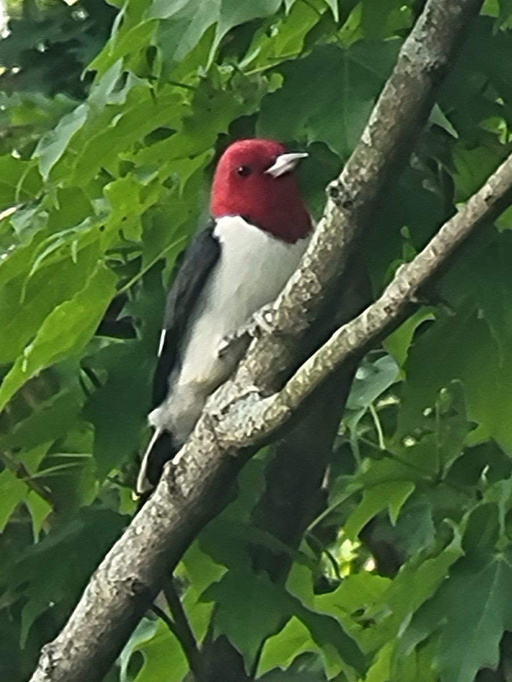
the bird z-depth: 84.2 cm
